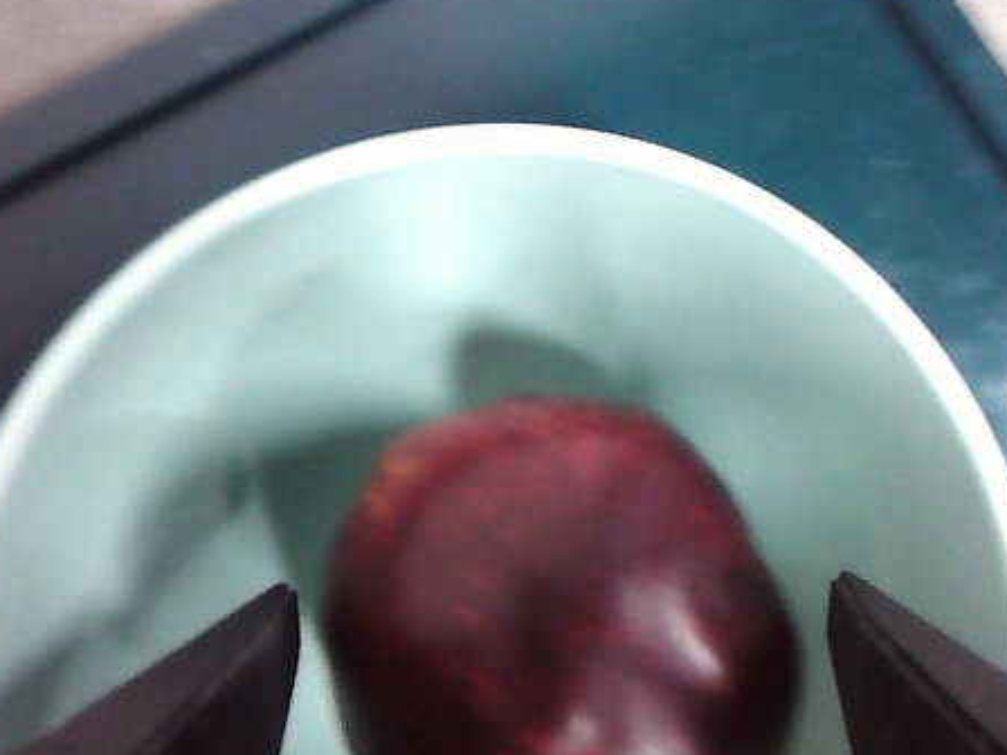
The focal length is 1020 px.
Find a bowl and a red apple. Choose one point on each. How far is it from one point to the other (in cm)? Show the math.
Bowl: pixel (174, 464), depth ≈ 13.7 cm
Red apple: pixel (563, 641), depth ≈ 10.7 cm
Offset in the image plane ≈ 5.5 cm
Depth offset = 13.7 − 10.7 = 3.0 cm
Distance = √(offset in the image plane² + depth offset²) = √(5.5² + 3.0²) = 6.3 cm
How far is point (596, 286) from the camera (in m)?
0.16
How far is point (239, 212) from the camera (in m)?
0.12
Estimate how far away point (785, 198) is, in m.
0.19
